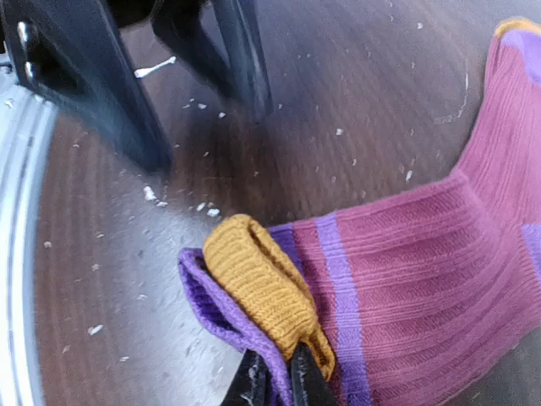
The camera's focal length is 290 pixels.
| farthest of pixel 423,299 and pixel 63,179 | pixel 63,179 |
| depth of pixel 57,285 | 0.123 m |
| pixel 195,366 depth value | 0.102 m |
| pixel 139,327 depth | 0.110 m |
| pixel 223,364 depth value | 0.101 m |
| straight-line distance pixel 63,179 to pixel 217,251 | 0.132 m |
